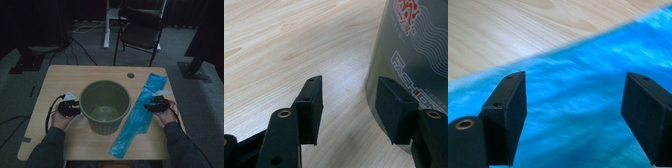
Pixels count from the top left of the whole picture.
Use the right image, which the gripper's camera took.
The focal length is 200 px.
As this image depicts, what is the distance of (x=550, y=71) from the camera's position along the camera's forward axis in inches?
6.57

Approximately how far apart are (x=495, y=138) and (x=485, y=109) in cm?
1.1

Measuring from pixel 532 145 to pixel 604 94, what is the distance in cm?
6.5

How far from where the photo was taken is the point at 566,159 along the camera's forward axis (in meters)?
0.137

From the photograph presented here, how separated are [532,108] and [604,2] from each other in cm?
12.8

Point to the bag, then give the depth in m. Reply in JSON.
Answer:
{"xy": [618, 74], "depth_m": 0.166}

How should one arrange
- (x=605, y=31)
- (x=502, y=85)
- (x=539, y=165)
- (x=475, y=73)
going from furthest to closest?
1. (x=605, y=31)
2. (x=475, y=73)
3. (x=539, y=165)
4. (x=502, y=85)

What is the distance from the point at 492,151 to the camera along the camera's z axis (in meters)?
0.072

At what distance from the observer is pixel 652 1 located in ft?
0.663

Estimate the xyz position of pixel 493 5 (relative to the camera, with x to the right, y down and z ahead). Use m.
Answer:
(-0.066, -0.078, 0.198)

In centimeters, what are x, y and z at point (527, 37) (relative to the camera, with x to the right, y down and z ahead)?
(-3.0, -4.2, 18.2)

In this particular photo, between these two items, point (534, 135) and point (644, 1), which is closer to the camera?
point (534, 135)

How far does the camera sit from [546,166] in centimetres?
13.5

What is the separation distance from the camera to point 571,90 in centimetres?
16.0

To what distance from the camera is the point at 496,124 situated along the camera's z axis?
0.069 metres

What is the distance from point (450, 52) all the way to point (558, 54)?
94 millimetres

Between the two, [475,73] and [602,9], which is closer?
[475,73]

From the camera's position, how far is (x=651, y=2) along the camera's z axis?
7.94 inches
